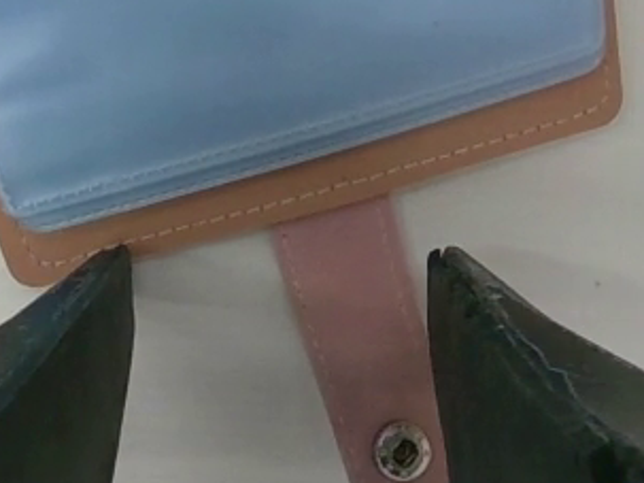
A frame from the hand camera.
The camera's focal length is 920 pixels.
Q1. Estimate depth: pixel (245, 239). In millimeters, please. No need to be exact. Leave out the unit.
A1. 155

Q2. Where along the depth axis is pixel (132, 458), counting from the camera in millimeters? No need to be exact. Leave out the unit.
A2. 169

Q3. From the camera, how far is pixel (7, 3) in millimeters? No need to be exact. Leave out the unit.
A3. 121

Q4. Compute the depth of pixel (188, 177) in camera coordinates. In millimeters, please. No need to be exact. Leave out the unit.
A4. 138

